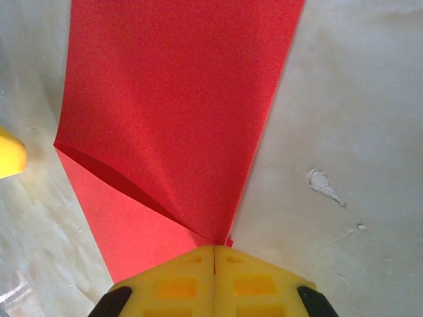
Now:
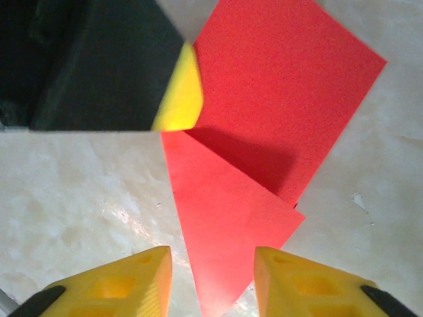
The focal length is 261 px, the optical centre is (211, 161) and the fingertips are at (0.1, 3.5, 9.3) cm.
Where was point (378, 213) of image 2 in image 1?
[364, 202]
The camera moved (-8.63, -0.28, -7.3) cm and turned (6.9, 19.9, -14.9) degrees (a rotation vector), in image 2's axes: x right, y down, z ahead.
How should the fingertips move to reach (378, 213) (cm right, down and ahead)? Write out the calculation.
Same point in image 1: (364, 202)
Lens distortion: small
With the camera's turn undone = (364, 202) rotated by (-6.9, -19.9, 14.9) degrees = (245, 252)
Disparity in x = 245 - 378 = -133 px
Pixels from centre = 245 - 211 = 34 px
Depth = (focal length * move right - pixels from centre * move ahead) / disparity = (261 * (-8.63) - 34 * (-7.3)) / (-133) = (-2252.43 - (-248.2)) / (-133) = -2004.23 / (-133) = 15.1 cm
Right of the camera = (x - centre x) * depth / focal length = (378 - 211) * 15.1 / 261 = 9.7 cm
Down from the camera = (y - centre y) * depth / focal length = (213 - 161) * 15.1 / 261 = 3.0 cm
From the fingertips = (right, down, depth) - fingertips = (9.7, 3.0, 15.1) - (0.1, 3.5, 9.3) = (9.6, -0.5, 5.8) cm
Between the fingers? no
